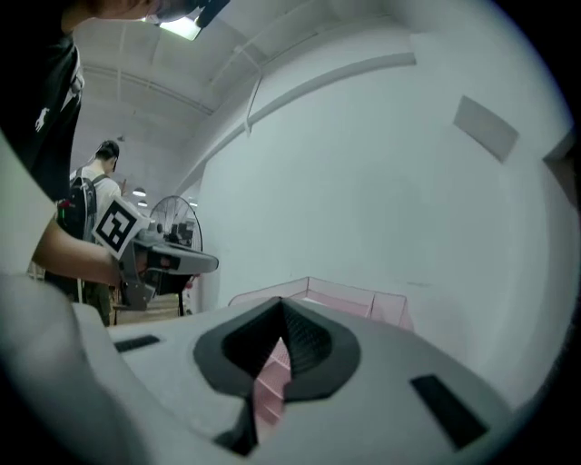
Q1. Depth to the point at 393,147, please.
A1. About 37.2 centimetres.

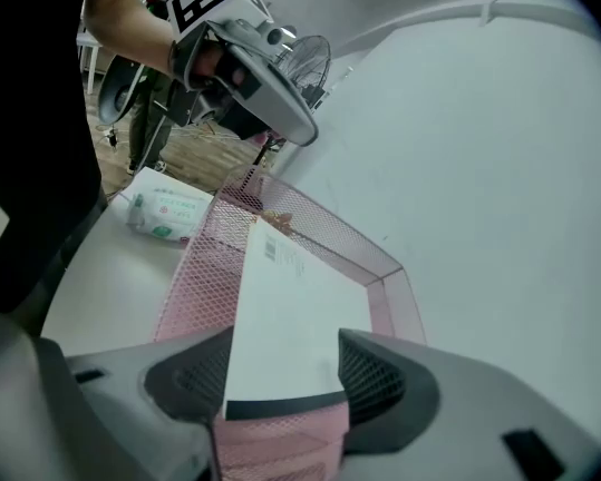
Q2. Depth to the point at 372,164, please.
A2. About 52.0 centimetres.

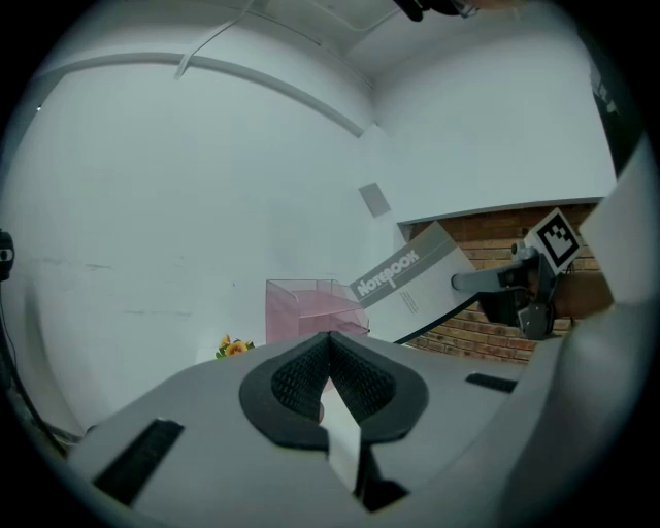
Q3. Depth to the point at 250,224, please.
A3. About 57.2 centimetres.

